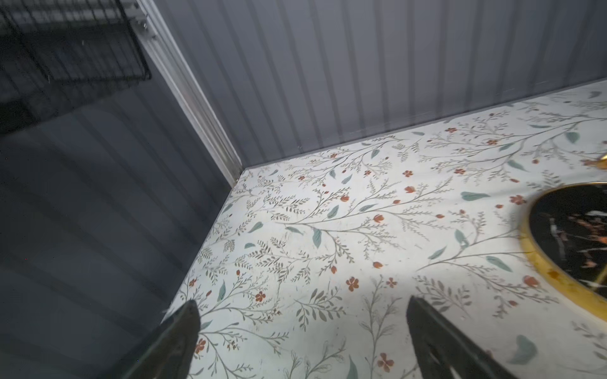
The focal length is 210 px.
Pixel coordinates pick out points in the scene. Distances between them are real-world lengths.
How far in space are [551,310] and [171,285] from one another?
0.524m

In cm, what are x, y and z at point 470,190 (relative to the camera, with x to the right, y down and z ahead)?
(24.1, 0.1, 30.8)

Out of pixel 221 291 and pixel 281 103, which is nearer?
pixel 221 291

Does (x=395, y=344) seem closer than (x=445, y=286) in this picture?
Yes

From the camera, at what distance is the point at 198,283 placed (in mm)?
350

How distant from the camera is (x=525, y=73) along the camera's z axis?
1.400ft

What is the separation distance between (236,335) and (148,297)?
0.678 ft

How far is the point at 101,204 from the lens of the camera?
1.054ft

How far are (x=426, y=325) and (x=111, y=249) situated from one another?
0.420 metres

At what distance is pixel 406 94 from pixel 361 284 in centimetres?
40.8

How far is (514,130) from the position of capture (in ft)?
1.191

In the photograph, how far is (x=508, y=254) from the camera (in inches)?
9.12

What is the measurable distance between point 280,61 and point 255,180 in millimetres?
260

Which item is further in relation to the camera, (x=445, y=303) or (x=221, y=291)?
(x=221, y=291)

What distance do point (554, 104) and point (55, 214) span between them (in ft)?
2.602

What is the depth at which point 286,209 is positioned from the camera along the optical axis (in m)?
0.412

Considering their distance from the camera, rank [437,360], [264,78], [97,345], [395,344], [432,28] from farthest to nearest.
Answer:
1. [264,78]
2. [432,28]
3. [97,345]
4. [395,344]
5. [437,360]

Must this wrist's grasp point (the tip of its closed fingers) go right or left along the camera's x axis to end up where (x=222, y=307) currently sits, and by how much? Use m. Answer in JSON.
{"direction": "left", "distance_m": 0.114}

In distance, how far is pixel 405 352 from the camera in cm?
20.1

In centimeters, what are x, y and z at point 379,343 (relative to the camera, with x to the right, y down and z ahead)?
(7.6, 14.4, 21.2)

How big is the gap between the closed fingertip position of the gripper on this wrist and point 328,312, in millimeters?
180

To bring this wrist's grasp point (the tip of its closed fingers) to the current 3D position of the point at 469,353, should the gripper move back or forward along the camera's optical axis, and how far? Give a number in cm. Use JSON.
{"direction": "back", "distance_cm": 3.1}

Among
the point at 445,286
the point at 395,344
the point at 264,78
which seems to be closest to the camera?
the point at 395,344

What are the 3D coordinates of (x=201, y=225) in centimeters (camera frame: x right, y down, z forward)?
(-24.1, 7.9, 50.0)

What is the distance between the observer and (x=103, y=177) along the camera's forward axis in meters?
0.329

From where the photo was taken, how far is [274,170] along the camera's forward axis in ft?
1.760

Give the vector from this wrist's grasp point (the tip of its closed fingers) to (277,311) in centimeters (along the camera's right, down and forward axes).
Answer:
(-3.2, 9.4, 17.6)
